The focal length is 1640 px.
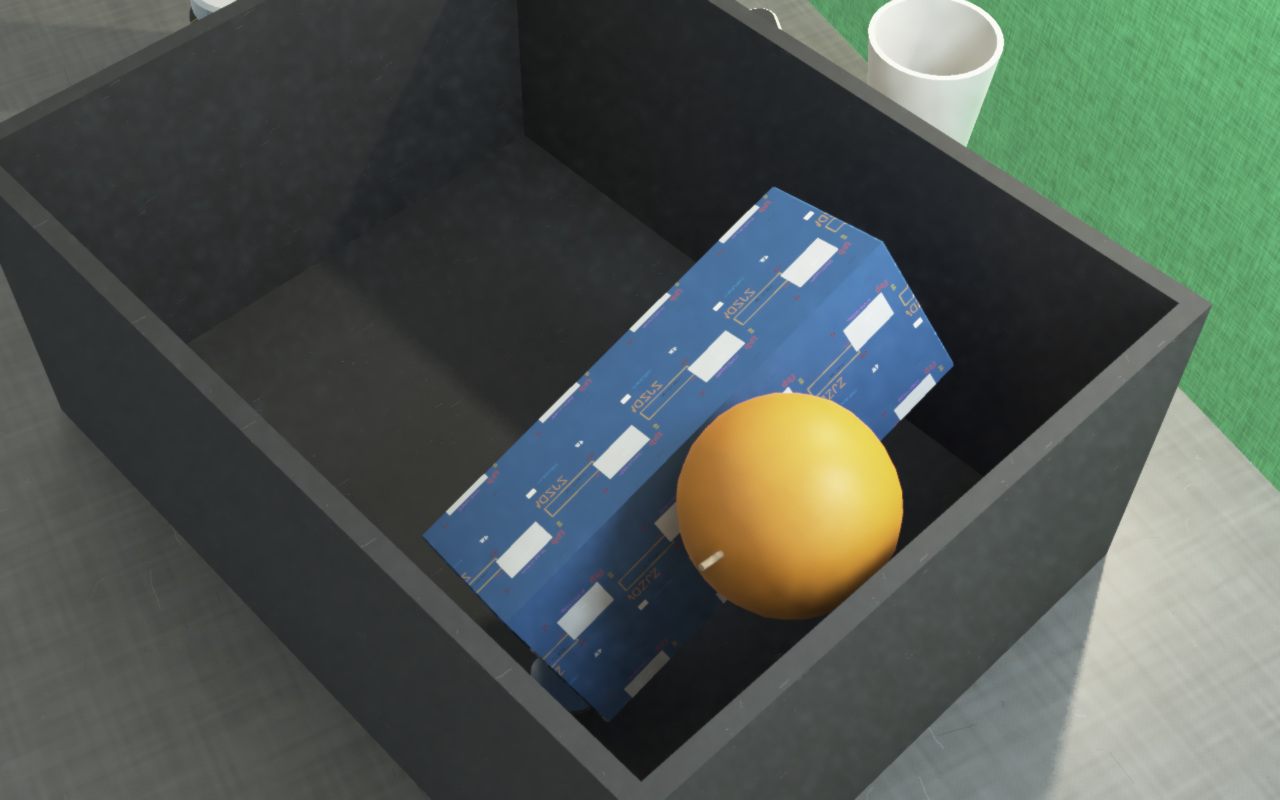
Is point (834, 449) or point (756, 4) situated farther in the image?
point (756, 4)

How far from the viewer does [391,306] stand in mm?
837

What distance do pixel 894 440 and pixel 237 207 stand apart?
0.334 m

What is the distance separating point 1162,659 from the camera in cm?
71.8

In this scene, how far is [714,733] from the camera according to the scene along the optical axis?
50.5 cm

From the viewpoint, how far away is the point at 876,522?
55.4cm

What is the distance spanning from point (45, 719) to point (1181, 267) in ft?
2.829

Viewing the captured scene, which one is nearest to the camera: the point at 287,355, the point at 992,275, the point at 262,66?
the point at 992,275

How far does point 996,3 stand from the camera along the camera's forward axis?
4.243 ft

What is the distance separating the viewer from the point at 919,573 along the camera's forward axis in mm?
547

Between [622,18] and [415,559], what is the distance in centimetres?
27.4

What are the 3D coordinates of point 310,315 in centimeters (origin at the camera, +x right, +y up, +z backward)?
(-16.7, 4.3, -83.3)

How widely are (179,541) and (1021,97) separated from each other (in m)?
0.819

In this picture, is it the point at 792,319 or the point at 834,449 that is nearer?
the point at 834,449

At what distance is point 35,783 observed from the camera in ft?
2.213

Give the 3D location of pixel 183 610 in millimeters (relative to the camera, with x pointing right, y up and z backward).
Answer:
(-202, -93, -727)

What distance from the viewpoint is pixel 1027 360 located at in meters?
0.704
